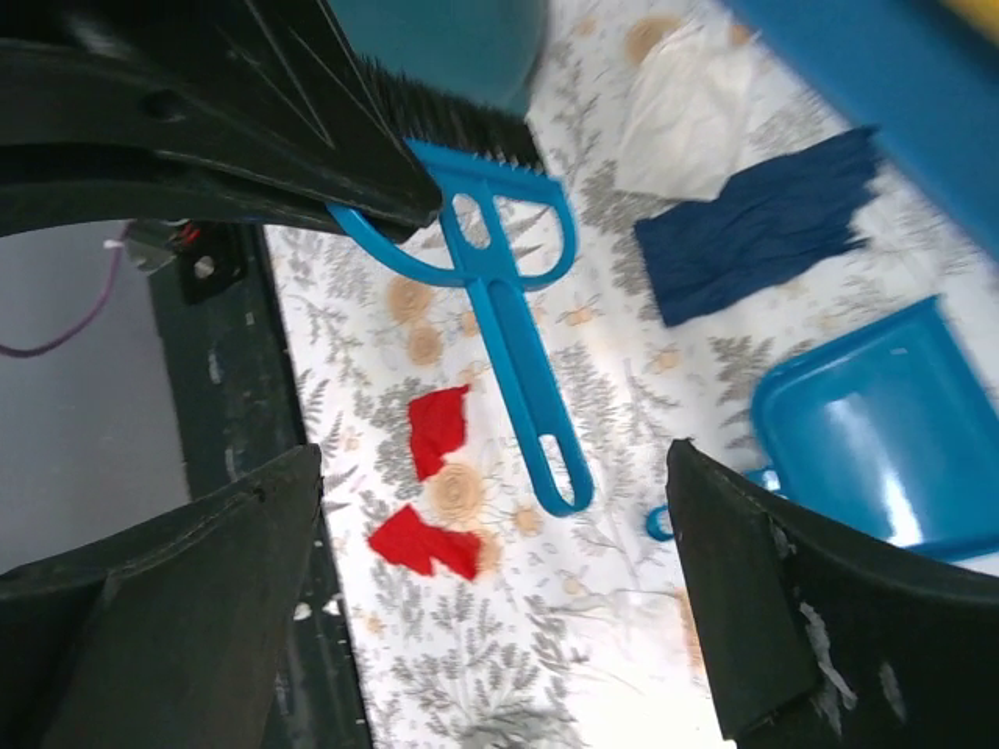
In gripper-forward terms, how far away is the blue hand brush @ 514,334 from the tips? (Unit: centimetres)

5.2 centimeters

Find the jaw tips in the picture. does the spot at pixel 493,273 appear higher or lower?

higher

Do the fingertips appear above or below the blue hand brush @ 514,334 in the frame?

below

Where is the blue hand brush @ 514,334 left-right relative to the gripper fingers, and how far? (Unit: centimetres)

0.6 centimeters right

